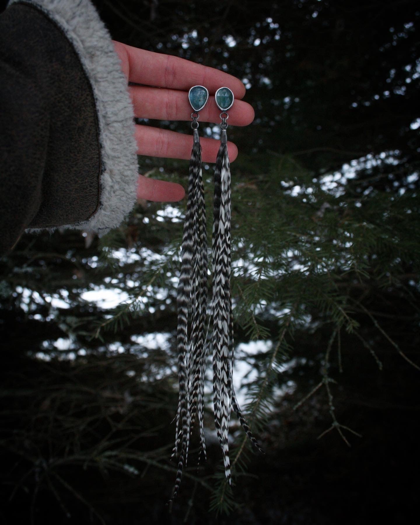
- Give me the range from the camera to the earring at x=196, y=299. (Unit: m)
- roughly 0.253 metres
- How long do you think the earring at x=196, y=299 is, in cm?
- roughly 23.5 centimetres
